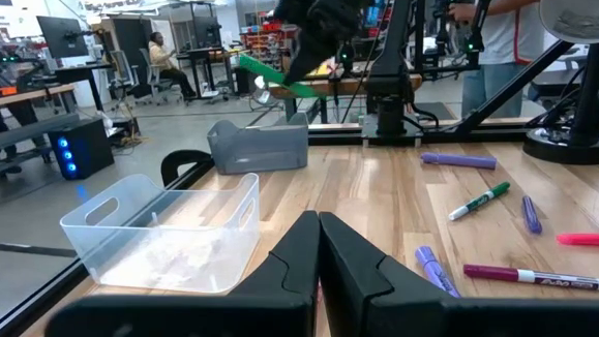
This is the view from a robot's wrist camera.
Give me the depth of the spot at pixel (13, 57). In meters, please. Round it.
It's about 2.94 meters away.
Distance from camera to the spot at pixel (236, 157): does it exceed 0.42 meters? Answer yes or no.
yes
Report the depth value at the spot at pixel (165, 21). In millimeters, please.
It's 4670 millimeters away.
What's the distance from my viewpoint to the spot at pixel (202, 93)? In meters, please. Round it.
Maybe 5.15 meters.
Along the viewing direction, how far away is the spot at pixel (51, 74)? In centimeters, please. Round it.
Looks like 326 centimeters.
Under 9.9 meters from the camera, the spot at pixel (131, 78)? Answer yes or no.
yes
